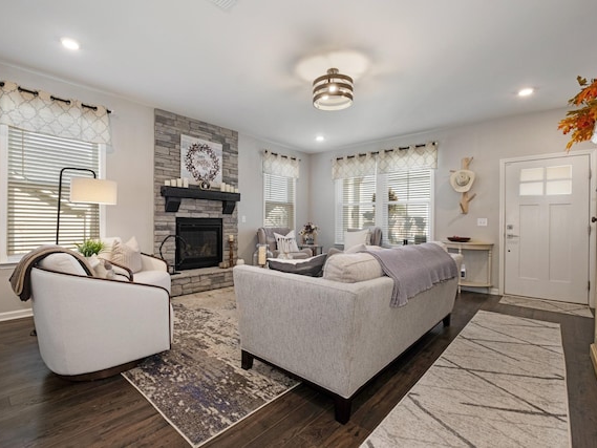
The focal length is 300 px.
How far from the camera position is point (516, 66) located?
317 centimetres

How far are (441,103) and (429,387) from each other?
3615mm

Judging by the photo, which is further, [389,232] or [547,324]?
[389,232]

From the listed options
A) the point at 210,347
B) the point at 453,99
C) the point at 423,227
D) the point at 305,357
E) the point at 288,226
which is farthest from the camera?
the point at 288,226

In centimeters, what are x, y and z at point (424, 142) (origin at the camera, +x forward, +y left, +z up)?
(545, -225, 147)

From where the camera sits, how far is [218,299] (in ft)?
13.4

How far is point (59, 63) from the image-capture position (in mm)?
3083

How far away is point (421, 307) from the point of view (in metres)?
2.38

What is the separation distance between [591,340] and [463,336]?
3.68ft

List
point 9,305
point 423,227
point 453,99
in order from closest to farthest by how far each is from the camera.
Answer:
point 9,305, point 453,99, point 423,227

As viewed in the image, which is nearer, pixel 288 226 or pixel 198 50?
pixel 198 50

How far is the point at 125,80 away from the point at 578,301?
21.3ft

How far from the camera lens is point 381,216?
6.01m

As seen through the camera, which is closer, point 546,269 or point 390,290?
point 390,290

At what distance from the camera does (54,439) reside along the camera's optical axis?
1.44 metres

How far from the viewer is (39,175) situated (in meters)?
3.38

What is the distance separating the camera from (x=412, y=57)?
9.75ft

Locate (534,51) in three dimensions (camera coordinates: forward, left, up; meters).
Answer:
(2.89, -2.22, 1.62)

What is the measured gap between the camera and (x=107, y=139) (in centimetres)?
382

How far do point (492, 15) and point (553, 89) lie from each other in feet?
6.72

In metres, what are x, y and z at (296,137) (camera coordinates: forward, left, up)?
(5.87, 0.05, 1.69)

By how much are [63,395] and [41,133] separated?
9.96 feet

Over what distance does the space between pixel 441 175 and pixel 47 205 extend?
578cm
